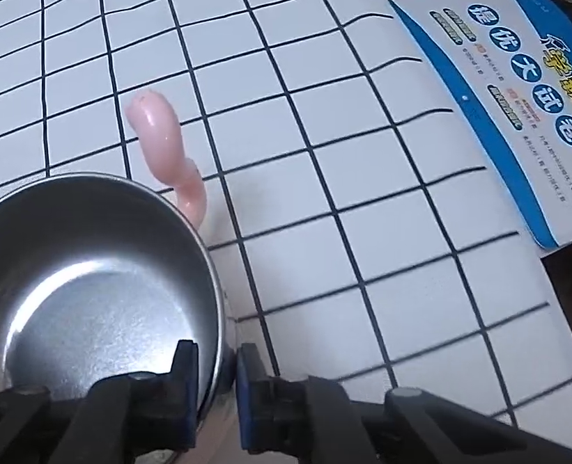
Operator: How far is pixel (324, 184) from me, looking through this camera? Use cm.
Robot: 25.2 centimeters
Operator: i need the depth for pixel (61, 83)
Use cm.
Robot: 29.3 centimeters
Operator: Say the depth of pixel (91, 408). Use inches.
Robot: 3.2 inches
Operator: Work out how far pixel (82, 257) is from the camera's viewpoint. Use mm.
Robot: 182 millimeters
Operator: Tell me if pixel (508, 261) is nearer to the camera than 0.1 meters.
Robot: no
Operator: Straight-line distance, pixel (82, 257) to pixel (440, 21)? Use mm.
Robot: 641 millimeters
